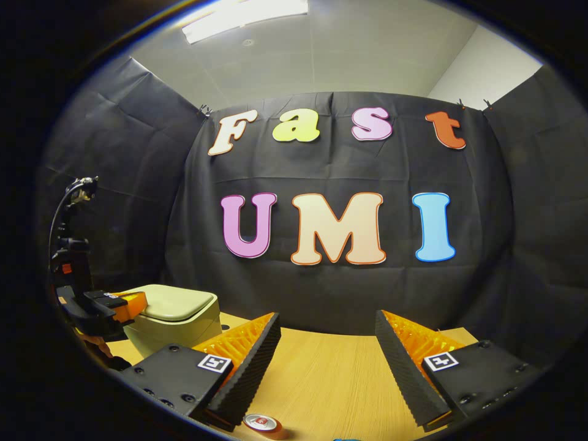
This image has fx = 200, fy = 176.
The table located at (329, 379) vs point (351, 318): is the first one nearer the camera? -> Yes
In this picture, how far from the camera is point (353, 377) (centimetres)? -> 36.2
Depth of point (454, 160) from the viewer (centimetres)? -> 62.0
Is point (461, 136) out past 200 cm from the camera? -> No
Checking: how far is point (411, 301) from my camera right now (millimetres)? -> 575
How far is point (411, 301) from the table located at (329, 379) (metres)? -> 0.427
